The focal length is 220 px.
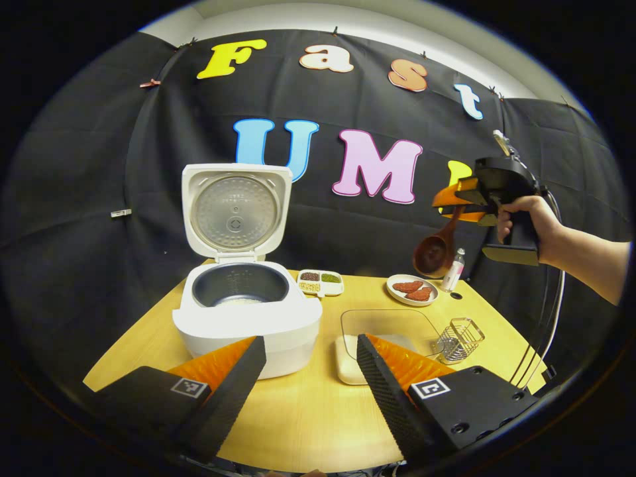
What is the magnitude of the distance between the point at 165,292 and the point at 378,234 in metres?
1.014

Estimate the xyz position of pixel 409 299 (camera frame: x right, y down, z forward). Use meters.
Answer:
(0.295, 0.221, 0.611)

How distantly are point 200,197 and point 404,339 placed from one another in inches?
23.64

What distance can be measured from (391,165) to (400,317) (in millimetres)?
625

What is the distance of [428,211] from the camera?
812mm

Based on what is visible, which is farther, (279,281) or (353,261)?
(353,261)

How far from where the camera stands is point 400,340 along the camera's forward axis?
429 millimetres

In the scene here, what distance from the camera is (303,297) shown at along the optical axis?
1.265 feet

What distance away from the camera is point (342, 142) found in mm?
727

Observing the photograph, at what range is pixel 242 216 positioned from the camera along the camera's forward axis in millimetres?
458

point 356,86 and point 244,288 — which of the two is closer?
point 244,288

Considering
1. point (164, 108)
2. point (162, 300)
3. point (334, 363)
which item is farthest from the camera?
point (164, 108)

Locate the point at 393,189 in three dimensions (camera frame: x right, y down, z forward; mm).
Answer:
(298, -219, 781)

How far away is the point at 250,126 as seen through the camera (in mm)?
678

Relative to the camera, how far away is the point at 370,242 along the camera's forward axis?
83.2 centimetres

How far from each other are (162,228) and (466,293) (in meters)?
1.313

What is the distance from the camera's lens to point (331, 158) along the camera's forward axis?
0.741 m

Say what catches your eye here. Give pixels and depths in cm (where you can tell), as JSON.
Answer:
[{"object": "small bottle", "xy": [457, 268], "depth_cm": 67.6}, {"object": "wire chopstick holder", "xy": [460, 337]}, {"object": "clear container", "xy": [390, 324]}, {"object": "dark pot", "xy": [241, 285], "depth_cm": 49.4}, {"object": "white rice cooker", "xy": [248, 318], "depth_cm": 25.7}, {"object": "wooden spoon", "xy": [436, 252]}]
